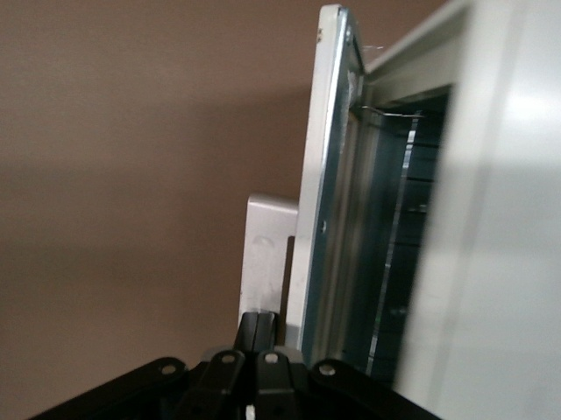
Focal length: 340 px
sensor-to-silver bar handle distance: 17.0 centimeters
